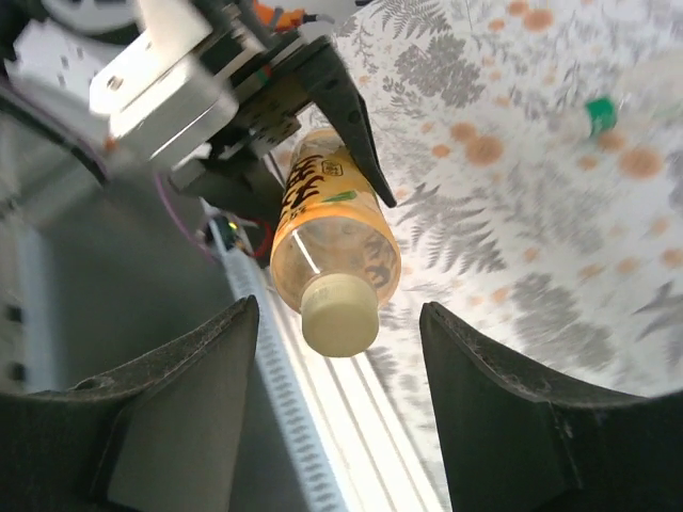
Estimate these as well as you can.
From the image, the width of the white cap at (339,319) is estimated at 2.9 cm.
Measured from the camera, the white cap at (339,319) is 16.1 cm away.
